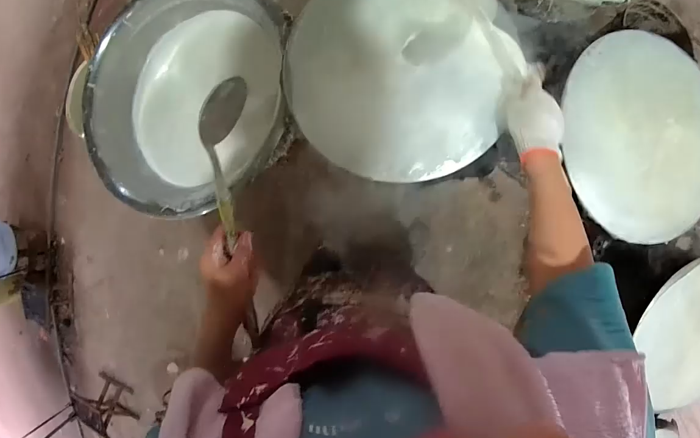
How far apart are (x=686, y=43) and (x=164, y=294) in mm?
2399

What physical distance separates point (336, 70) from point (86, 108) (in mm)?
643

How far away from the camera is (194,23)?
0.791m

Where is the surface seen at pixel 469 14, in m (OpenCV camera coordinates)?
(0.180, -0.327, 0.512)

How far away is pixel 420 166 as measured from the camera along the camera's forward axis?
571 mm

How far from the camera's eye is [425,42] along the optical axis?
532 millimetres

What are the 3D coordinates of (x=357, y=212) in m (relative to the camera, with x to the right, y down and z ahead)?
(0.027, -0.022, 1.338)

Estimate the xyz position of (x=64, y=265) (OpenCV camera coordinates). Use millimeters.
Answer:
(-1695, 276, 1707)

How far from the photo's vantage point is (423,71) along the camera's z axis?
541 millimetres

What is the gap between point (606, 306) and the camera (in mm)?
304

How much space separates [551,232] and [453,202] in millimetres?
914

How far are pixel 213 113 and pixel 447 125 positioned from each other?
34.4 cm

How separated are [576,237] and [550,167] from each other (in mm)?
98

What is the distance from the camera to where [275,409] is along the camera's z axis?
0.781 feet

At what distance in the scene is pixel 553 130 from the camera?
46.6cm

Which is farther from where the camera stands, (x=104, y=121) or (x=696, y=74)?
(x=104, y=121)

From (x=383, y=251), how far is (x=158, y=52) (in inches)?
37.80

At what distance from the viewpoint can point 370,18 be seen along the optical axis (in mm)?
541

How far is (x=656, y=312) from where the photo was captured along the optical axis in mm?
526
